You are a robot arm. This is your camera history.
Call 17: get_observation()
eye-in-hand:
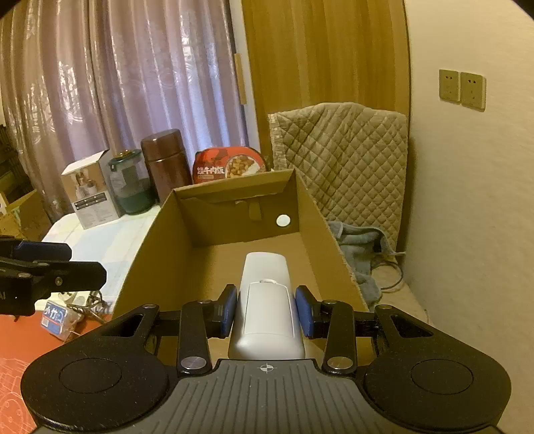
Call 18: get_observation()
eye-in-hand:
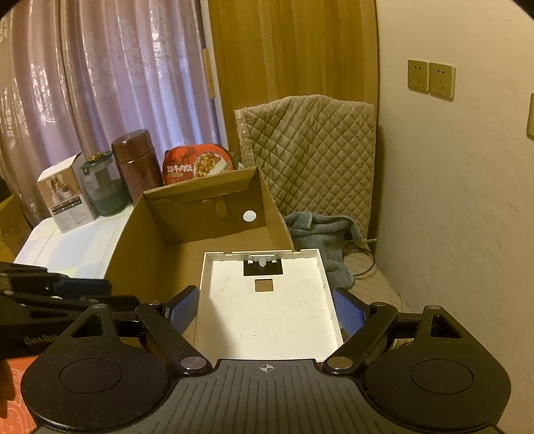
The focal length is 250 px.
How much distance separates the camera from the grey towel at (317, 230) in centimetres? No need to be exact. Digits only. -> 76
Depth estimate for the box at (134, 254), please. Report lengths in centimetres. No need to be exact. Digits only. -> 33
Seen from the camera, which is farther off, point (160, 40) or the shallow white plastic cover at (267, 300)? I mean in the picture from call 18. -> point (160, 40)
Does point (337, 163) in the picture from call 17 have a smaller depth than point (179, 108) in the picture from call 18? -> Yes.
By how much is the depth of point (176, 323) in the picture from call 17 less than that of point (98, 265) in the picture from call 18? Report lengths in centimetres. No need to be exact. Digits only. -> 37
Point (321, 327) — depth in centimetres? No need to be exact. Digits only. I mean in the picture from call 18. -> 13
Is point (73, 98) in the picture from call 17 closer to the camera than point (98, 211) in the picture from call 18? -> No.
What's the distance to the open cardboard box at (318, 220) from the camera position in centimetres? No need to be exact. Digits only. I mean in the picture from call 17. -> 29
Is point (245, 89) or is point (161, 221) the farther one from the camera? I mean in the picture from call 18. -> point (245, 89)
